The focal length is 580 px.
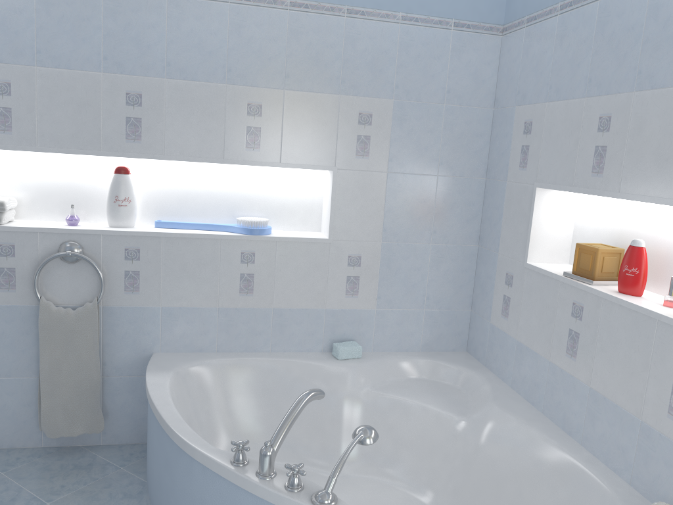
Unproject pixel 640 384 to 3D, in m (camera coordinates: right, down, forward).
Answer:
(0.94, 0.41, 1.80)

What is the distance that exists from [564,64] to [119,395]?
2.37 m

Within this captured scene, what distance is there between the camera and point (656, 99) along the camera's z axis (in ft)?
5.81

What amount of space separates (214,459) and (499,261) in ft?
5.11

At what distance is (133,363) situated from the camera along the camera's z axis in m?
2.66

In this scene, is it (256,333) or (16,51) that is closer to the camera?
(16,51)

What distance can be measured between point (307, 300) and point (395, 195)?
0.65m

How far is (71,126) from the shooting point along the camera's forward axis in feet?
7.98

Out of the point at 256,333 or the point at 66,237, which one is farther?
the point at 256,333

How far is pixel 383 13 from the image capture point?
2.61 metres

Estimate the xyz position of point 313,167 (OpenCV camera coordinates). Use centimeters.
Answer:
(-11, -39, 266)

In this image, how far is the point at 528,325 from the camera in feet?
7.98

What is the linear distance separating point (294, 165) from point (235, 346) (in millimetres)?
892

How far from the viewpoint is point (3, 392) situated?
2569 millimetres

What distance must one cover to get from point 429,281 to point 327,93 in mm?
1030

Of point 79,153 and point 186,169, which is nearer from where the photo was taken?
point 79,153

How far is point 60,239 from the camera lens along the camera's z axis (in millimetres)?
2503

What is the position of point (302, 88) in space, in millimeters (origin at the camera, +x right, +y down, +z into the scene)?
(-151, -730, 2596)

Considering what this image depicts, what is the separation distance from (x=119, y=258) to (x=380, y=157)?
4.15ft

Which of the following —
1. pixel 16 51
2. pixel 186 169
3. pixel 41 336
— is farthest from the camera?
pixel 186 169

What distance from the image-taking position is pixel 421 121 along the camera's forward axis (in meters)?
2.73

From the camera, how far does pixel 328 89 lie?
262cm

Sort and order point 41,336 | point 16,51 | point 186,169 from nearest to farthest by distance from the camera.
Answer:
point 16,51, point 41,336, point 186,169
